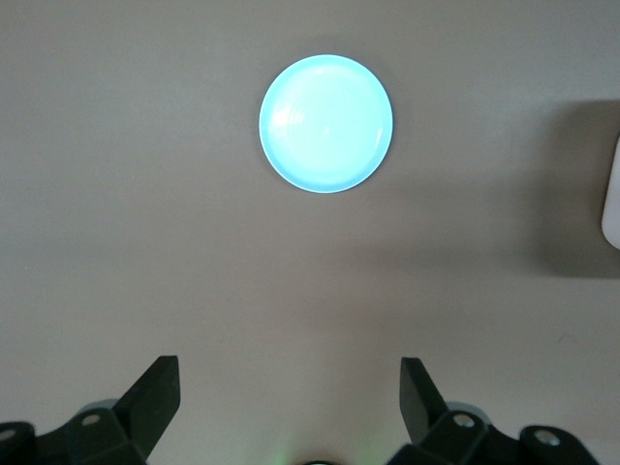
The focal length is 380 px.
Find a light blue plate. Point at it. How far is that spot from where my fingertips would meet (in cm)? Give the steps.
Where the fingertips would meet: pixel (289, 378), depth ≈ 16.4 cm
Light blue plate: pixel (325, 123), depth ≈ 53.5 cm
Forward = object depth − fingertip depth = 53.5 − 16.4 = 37.1 cm
Right of the fingertips ≈ 2.9 cm
Down from the fingertips ≈ -22.4 cm
Straight-line distance = √(forward² + right² + down²) = √(37.1² + 2.9² + (-22.4)²) = 43.4 cm
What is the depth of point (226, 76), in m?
0.533
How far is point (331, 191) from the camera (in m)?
0.544
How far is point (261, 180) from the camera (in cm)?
56.5
